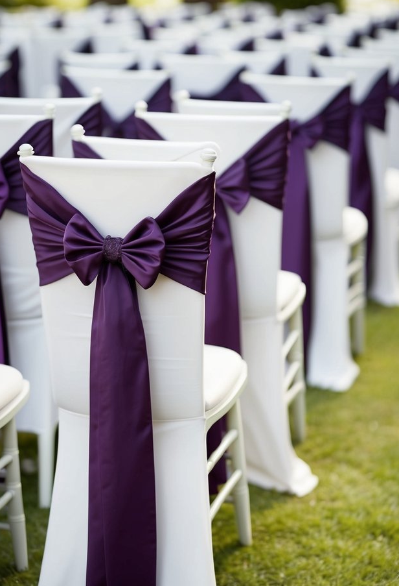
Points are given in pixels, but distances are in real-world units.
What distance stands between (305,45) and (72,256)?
4.03m

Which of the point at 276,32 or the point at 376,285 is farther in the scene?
the point at 276,32

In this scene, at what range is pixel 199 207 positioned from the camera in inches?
77.2

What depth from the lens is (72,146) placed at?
234 cm

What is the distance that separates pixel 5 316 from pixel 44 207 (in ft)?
2.88

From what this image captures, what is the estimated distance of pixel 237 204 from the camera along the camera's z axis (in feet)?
8.97

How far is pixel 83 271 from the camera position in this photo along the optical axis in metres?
2.01

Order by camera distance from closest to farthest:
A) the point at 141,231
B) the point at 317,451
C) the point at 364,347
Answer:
the point at 141,231, the point at 317,451, the point at 364,347

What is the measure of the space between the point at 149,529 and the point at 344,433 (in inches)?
58.2

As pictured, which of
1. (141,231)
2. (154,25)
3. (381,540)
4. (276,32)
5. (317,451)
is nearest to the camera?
(141,231)

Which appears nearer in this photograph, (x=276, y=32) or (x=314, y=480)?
(x=314, y=480)

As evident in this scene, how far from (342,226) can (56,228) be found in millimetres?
1996

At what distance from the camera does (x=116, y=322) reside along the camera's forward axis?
203 centimetres

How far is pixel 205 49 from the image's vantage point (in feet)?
18.0

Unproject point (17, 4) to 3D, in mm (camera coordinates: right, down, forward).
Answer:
(-3325, -5273, 16001)

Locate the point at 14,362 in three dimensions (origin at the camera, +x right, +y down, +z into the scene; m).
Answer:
(-0.61, 0.23, 2.94)

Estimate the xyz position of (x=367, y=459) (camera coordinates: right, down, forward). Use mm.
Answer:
(613, 605, 3254)

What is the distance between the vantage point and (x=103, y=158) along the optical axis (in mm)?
2304

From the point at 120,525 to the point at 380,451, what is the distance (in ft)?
4.80

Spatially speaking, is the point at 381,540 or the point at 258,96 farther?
the point at 258,96

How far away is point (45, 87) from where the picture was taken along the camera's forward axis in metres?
6.71

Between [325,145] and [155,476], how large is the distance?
1881 millimetres

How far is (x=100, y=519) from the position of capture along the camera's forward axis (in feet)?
7.10
